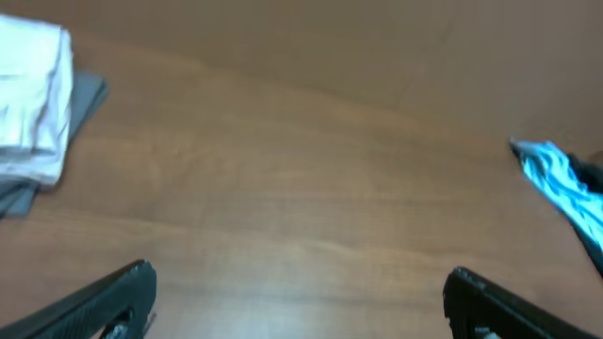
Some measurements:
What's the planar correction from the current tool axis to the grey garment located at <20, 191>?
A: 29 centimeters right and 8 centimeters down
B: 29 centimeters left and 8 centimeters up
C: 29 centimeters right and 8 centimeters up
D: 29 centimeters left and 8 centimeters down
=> D
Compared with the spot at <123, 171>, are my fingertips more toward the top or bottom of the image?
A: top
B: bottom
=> B
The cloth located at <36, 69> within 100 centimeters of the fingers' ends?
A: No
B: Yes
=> B
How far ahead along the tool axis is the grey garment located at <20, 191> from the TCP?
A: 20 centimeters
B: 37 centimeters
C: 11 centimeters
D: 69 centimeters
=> A
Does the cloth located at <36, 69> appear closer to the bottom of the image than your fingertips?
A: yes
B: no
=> B
